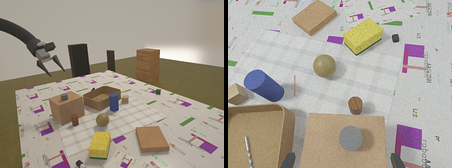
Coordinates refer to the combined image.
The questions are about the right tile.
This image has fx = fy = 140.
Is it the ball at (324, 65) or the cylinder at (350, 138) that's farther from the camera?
the ball
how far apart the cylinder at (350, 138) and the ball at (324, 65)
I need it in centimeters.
about 18.3 cm
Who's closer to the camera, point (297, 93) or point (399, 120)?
point (399, 120)
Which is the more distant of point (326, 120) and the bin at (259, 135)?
the bin at (259, 135)
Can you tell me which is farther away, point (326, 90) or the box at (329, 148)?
point (326, 90)
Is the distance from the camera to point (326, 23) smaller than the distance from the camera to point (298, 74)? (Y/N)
N
